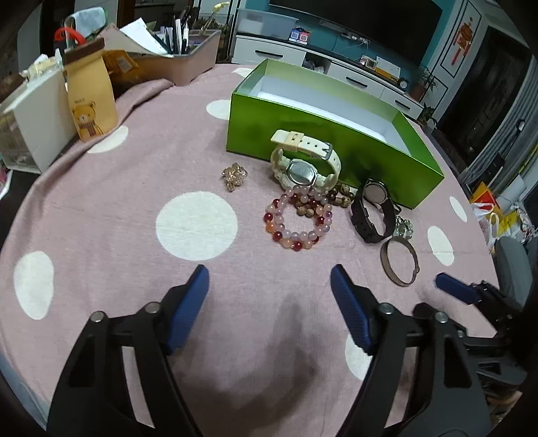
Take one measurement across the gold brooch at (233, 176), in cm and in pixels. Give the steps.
Physical size: about 2.2 cm
Edges: (226, 167), (240, 185)
Size in the image = sqrt((240 - 226)^2 + (185 - 167)^2) = 23 px
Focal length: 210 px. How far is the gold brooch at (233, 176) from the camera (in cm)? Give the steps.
Distance = focal length * physical size / size in the image = 210 * 2.2 / 23 = 20.1 cm
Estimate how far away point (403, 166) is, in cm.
20.0
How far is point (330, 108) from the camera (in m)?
0.35
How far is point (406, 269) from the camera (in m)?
0.19
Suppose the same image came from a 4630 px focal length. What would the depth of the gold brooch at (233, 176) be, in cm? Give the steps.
Distance = focal length * physical size / size in the image = 4630 * 2.2 / 23 = 442.9 cm
